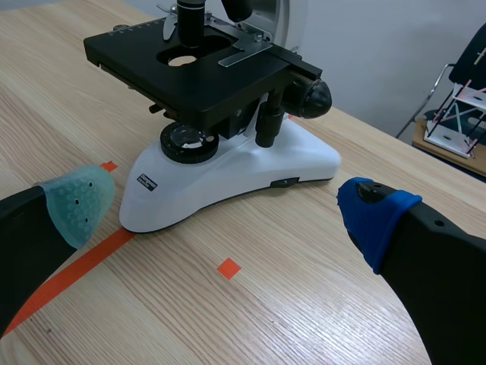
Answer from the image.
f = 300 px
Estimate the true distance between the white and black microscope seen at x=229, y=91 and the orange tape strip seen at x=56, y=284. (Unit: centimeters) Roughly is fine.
25 centimeters
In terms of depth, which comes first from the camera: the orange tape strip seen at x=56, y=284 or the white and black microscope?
the white and black microscope
